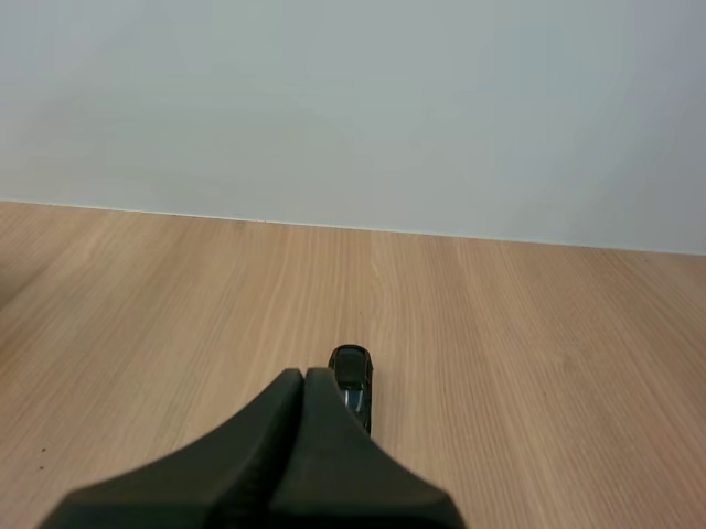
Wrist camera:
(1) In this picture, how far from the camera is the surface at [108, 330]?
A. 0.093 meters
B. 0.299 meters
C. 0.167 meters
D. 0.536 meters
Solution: B
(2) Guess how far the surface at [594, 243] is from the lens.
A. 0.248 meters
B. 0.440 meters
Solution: B
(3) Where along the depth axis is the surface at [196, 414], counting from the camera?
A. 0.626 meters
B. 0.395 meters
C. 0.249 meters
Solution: C
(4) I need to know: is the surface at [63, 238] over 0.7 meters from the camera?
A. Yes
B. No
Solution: B
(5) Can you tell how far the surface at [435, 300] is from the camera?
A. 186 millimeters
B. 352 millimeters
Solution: B
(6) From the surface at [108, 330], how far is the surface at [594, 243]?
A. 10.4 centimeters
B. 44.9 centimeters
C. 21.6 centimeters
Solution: B
